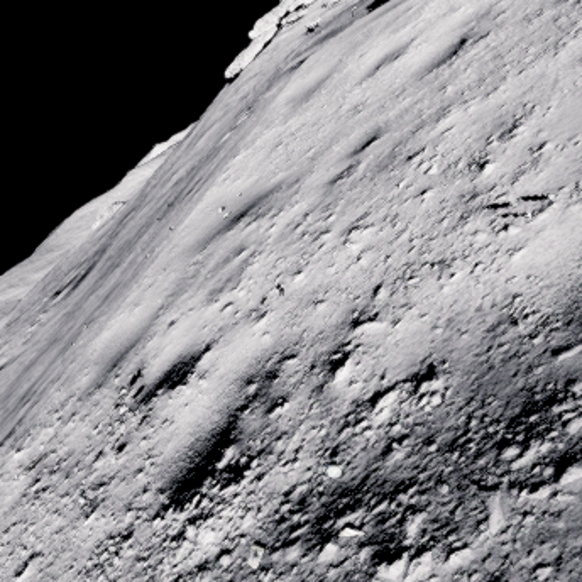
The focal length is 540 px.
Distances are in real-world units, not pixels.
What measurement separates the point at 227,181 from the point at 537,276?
468 cm

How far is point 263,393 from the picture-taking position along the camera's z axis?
2767 mm

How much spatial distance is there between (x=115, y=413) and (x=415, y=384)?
2.47 metres

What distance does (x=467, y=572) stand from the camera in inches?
53.1

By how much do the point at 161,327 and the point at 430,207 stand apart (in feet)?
7.94

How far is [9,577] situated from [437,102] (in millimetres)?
4255

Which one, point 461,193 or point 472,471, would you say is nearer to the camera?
point 472,471

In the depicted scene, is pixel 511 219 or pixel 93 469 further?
pixel 93 469

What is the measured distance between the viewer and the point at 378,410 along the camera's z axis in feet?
7.07

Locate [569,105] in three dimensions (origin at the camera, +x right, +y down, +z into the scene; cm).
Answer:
(137, -91, 280)

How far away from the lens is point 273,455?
2.37m

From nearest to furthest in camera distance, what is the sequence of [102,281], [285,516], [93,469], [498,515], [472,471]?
[498,515], [472,471], [285,516], [93,469], [102,281]

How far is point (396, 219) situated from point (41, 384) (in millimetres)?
5480

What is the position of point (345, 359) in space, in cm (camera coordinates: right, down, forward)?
(25, 33, 252)

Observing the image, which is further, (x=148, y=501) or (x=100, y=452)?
(x=100, y=452)

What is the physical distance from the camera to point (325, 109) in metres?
5.98

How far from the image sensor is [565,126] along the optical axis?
270 cm

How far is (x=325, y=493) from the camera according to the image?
6.63 feet

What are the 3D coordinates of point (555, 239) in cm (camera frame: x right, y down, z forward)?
(104, -20, 220)

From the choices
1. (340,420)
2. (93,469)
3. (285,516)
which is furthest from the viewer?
(93,469)

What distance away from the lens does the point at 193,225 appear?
233 inches

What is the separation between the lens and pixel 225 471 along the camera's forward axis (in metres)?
2.51

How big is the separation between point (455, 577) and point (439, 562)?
0.25ft
